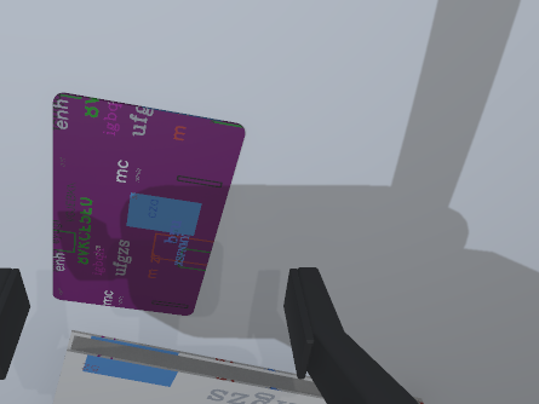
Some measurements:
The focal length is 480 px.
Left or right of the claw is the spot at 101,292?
Left

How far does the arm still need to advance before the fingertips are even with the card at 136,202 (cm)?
3.3 centimetres

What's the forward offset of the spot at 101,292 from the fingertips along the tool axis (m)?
0.034 metres

